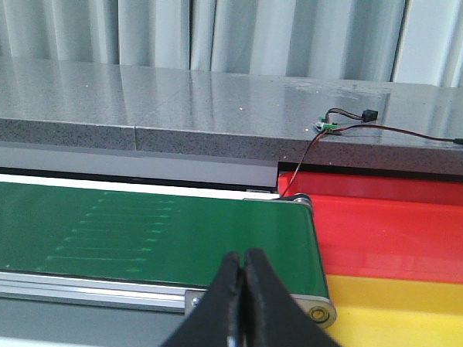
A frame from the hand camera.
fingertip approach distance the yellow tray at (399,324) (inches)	7.6
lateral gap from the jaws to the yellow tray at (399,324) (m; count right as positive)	0.146
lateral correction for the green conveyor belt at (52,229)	left
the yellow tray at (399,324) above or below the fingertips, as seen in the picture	below
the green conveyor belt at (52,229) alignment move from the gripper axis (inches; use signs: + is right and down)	(-7.1, 4.0)
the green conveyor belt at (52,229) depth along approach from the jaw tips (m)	0.218
